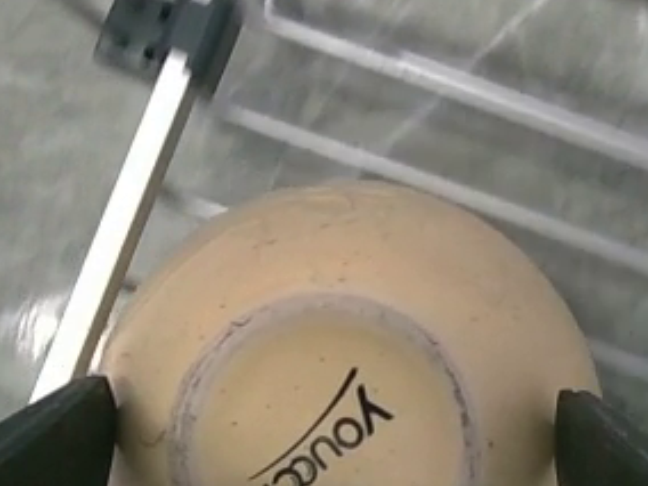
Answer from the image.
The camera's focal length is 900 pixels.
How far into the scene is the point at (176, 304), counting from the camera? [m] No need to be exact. Approximately 0.14 meters
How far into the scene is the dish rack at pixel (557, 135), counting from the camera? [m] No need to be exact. Approximately 0.25 meters
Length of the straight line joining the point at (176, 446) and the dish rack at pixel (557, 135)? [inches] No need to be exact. Approximately 6 inches
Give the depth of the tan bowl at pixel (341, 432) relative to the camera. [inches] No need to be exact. Approximately 5 inches
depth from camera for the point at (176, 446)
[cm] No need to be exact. Approximately 14 centimeters
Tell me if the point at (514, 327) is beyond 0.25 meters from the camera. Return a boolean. False
